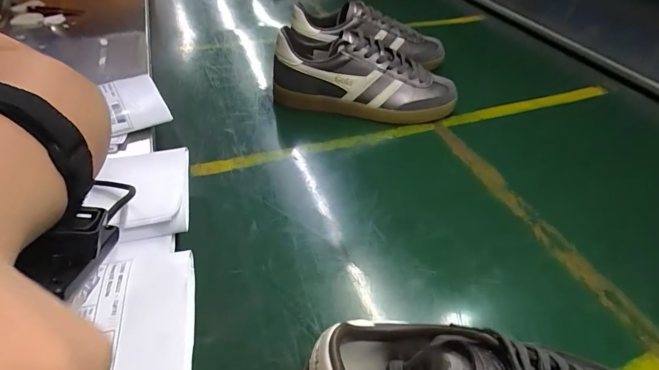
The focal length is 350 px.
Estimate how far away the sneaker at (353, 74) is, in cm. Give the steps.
Edges: (273, 61), (456, 91)
Actual span parallel to the image plane ≈ 27.4 cm
Span in the image = √((456 − 273)² + (91 − 61)²) = 185 px
Depth = focal length × actual span / span in the image = 350 × 27.4 / 185 = 51.8 cm
